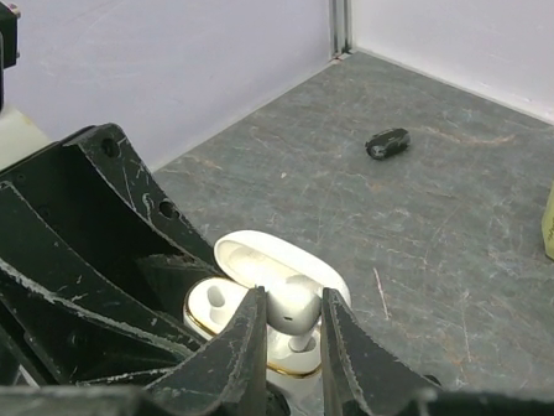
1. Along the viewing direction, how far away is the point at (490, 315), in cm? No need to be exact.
48 centimetres
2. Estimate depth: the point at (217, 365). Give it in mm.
88 millimetres
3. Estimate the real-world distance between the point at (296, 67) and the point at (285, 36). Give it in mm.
69 millimetres
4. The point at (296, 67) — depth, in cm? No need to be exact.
92 centimetres
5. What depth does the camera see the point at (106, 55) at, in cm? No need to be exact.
67 centimetres
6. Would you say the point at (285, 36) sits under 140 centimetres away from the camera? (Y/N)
Y
